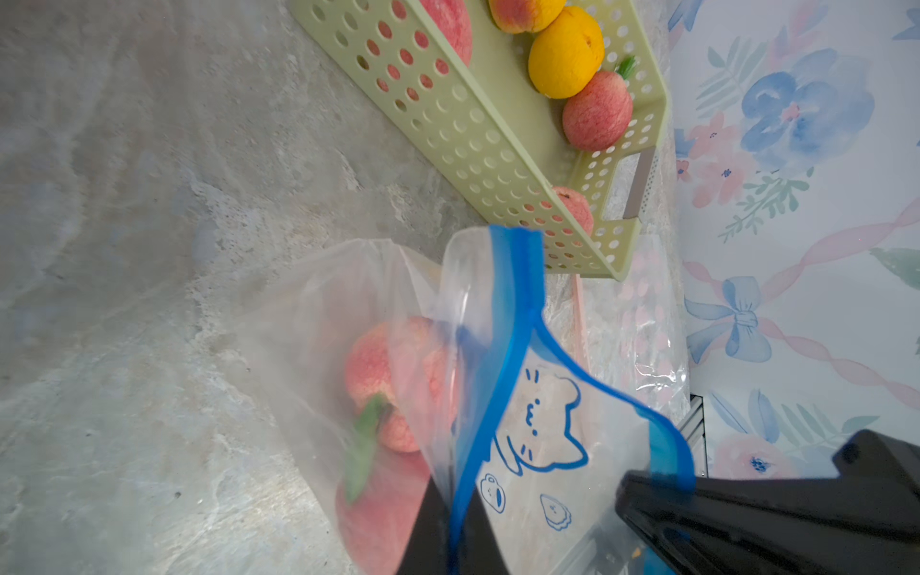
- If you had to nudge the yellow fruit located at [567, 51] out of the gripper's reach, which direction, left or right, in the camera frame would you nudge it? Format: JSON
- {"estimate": "right"}
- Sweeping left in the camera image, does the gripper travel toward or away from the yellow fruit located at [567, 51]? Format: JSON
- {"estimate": "away from"}
